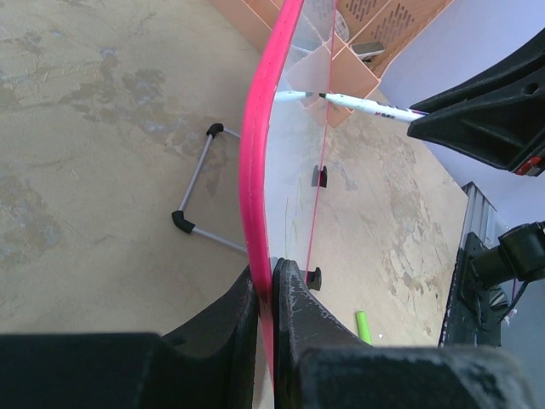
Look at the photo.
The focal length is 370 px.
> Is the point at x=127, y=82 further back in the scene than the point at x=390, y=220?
no
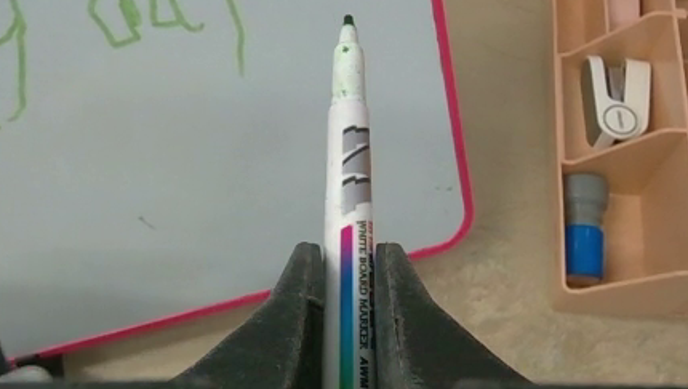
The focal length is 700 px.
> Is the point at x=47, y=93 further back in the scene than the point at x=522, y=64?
no
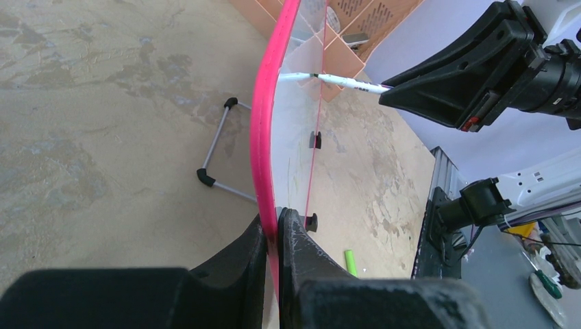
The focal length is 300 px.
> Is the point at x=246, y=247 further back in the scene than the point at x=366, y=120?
no
